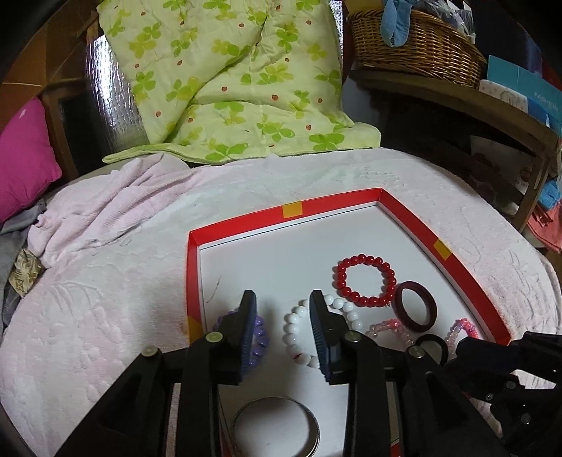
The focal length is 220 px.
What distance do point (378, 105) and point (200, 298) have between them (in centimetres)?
104.1

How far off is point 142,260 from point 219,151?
0.35 metres

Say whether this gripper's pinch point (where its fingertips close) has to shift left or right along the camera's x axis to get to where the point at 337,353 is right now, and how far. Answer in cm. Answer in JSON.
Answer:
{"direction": "right", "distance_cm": 2.2}

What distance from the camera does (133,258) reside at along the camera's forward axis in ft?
0.83

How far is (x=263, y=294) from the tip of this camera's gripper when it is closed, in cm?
6.8

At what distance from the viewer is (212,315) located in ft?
0.59

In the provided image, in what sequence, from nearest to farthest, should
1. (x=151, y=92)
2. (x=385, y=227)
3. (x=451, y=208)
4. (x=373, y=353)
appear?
(x=373, y=353)
(x=385, y=227)
(x=451, y=208)
(x=151, y=92)

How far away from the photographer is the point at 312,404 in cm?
12.1

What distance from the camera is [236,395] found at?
0.13m

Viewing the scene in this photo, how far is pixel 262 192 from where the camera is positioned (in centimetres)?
34.7

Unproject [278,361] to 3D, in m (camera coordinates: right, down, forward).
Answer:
(-0.002, 0.093, 0.148)

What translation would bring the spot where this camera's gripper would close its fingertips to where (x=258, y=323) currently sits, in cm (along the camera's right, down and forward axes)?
(-1.8, 3.4, 3.9)

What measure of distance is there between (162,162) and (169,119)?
0.28 metres

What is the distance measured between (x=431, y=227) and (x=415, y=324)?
177mm

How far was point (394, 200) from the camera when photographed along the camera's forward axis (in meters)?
0.26

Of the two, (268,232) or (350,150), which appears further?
(350,150)

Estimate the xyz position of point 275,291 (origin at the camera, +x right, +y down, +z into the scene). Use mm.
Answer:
(-5, 46, 196)

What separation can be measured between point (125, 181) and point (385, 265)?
17.10 inches

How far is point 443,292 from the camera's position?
0.582 feet

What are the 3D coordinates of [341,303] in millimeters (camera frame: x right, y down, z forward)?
(53, 55, 180)

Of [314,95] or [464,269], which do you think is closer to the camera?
[464,269]

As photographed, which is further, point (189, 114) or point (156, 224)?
point (189, 114)

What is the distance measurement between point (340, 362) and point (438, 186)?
0.46 meters

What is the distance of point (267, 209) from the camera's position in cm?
25.0

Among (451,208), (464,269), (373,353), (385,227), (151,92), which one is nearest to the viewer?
(373,353)

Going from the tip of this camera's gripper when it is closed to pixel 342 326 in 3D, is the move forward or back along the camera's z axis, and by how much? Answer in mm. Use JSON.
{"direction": "back", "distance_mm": 44}

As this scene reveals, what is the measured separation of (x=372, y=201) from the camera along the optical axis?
0.29 meters
